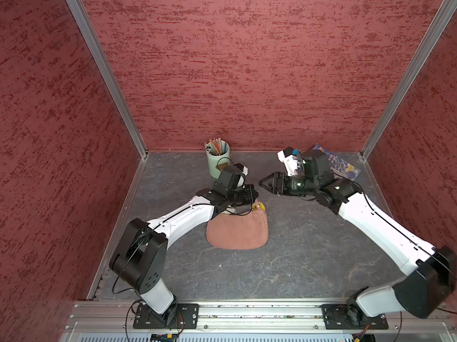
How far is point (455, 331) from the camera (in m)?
0.741
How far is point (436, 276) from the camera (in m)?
0.408
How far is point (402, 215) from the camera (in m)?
0.984
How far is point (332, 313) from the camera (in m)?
0.755
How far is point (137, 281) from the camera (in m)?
0.452
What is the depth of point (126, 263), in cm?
46.7
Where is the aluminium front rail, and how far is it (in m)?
(251, 317), 0.767 m
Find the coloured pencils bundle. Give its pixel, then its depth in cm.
(217, 146), 106.0 cm
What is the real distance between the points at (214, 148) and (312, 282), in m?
0.682
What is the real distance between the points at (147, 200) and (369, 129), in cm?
111.5
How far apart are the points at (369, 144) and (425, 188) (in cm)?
39.7
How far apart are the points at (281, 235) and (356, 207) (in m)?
0.470
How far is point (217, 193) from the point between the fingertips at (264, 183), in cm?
16.6
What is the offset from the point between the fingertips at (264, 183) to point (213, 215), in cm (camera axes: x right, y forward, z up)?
-15.1, -12.1, -8.2
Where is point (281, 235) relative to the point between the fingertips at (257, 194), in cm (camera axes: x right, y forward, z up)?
10.1, 6.7, -17.2
